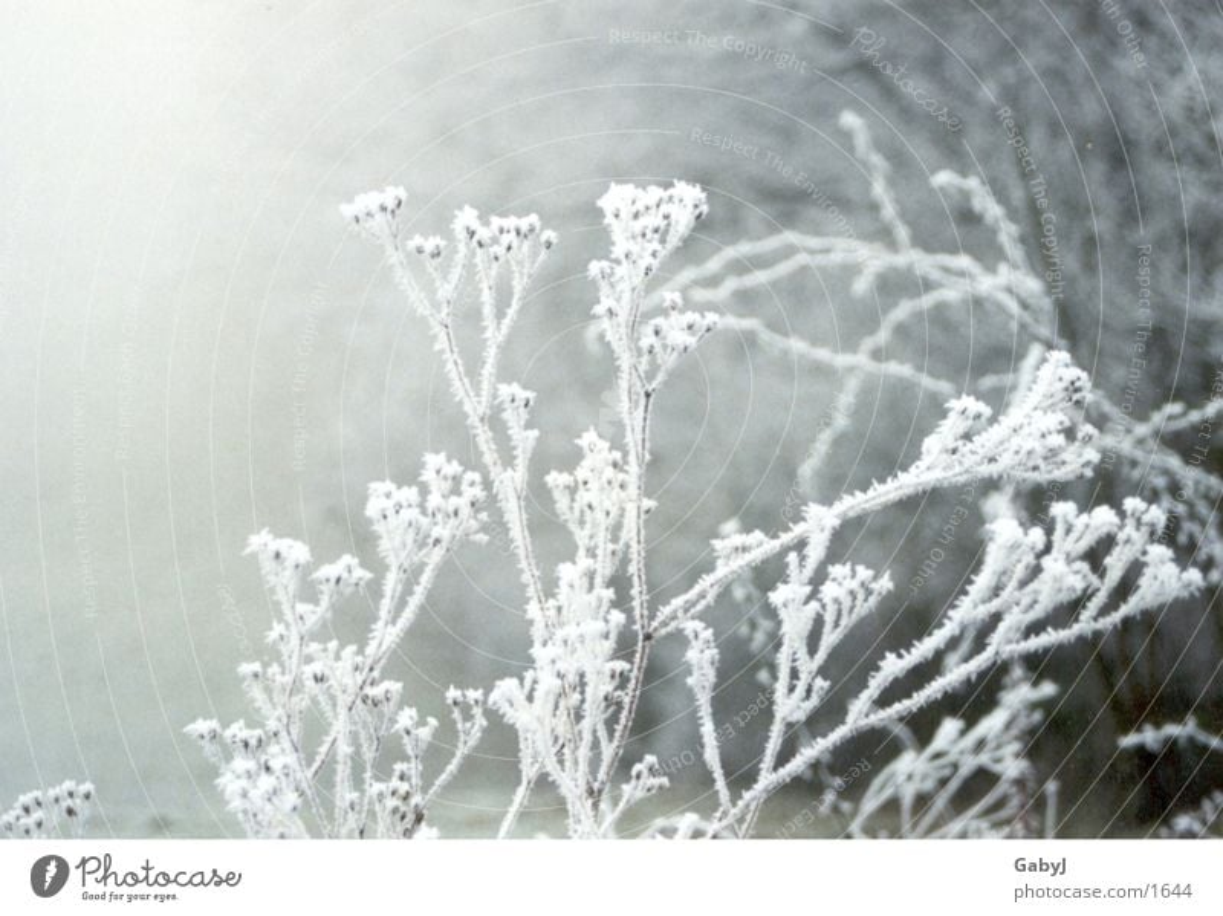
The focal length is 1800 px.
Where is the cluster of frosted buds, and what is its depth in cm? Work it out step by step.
Position in the image: (1017, 433)
Endpoints: (905, 473), (1084, 402)
Size in the image = sqrt((1084 - 905)^2 + (473 - 402)^2) = 193 px
True size: about 6.8 cm
Distance = focal length * true size / size in the image = 1800 * 6.8 / 193 = 63.4 cm
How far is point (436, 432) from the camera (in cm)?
63.3
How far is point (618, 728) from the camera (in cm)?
62.6
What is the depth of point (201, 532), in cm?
63.6
